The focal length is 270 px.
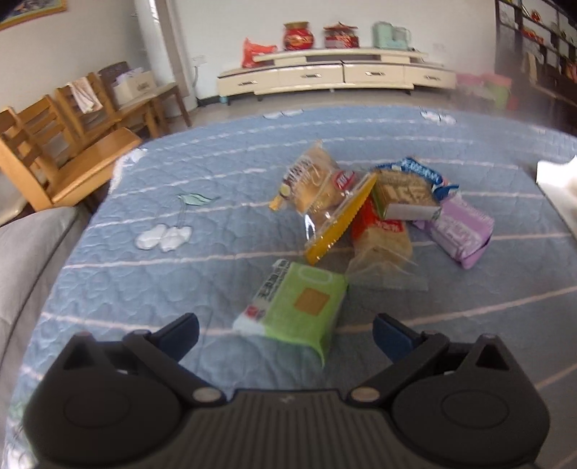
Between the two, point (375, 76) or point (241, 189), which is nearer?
point (241, 189)

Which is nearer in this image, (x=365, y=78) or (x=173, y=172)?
(x=173, y=172)

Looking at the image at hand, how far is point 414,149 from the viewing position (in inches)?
11.40

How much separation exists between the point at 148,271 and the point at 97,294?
0.189 ft

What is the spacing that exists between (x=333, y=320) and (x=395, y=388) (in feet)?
0.27

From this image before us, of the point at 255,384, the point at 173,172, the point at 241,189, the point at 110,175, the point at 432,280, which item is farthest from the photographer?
the point at 110,175

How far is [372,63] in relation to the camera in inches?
68.90

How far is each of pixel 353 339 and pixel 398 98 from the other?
234.6cm

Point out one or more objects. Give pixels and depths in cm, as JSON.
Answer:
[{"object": "blue packet", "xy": [429, 173], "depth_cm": 21.0}, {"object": "blue quilted table cover", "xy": [144, 281], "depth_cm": 19.8}, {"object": "purple packet", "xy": [462, 231], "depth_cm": 16.5}, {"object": "red-topped cracker packet", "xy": [382, 242], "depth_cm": 16.0}, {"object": "green packet", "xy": [299, 307], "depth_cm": 14.7}, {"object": "small box", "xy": [404, 195], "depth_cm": 16.6}]

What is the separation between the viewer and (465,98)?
1486mm

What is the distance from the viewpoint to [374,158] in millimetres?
281

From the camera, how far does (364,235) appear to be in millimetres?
165

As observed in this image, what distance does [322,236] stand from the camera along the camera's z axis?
0.18m

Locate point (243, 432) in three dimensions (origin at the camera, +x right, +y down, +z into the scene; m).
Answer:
(-0.009, 0.038, 0.049)

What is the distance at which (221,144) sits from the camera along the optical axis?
361 mm

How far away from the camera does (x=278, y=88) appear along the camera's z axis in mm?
1979

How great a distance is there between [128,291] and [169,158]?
9.67 inches

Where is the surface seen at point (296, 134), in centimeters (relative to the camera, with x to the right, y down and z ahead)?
(1.1, -16.4, 34.7)
